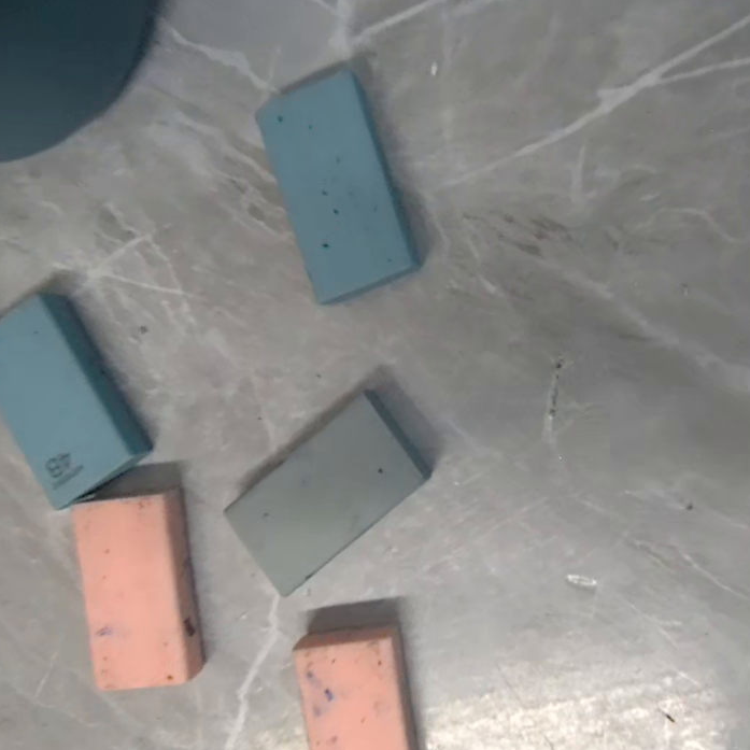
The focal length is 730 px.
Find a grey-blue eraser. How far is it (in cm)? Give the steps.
Position in the image: (352, 234)
Endpoints: (285, 204), (386, 169)
Span in pixels = sqrt((386 - 285)^2 + (204 - 169)^2) = 107 px
Actual span ≈ 2.5 cm
Depth = focal length * actual span / span in pixels = 730 * 2.5 / 107 = 17.1 cm
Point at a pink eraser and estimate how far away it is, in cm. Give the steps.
Position in the image: (144, 641)
Endpoints: (125, 498), (152, 686)
Span in pixels = sqrt((152 - 125)^2 + (686 - 498)^2) = 190 px
Actual span ≈ 4.4 cm
Depth = focal length * actual span / span in pixels = 730 * 4.4 / 190 = 16.9 cm
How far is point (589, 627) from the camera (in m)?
0.176
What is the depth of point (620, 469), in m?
0.174
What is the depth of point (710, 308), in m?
0.169
